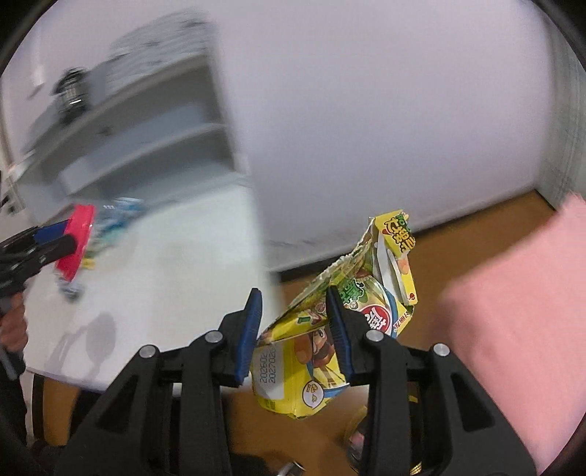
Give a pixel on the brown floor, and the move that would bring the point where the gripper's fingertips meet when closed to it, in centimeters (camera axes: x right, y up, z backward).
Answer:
(458, 234), offset (96.8, 6.5, -94.1)

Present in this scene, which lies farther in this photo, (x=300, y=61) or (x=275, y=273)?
(x=275, y=273)

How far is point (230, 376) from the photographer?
59 millimetres

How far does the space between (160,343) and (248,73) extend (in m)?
0.603

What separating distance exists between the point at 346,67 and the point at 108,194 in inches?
32.62

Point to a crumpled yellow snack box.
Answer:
[352,304]

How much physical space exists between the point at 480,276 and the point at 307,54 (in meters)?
0.740

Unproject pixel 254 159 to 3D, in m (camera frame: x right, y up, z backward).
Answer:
(-0.118, 0.237, -0.625)

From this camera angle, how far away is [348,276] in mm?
126

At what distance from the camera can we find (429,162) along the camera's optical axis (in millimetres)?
784

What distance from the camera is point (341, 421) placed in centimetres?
54.0

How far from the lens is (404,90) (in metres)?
0.567

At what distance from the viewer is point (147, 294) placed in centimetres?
24.7

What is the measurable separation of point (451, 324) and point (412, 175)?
62.5 centimetres

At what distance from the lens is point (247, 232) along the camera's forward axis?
1.027ft

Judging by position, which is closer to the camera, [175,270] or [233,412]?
[175,270]

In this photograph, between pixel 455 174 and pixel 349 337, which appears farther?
pixel 455 174

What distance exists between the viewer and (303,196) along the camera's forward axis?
2.482 ft

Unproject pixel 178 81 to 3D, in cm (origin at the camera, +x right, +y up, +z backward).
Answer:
(-29.6, 40.4, -41.0)
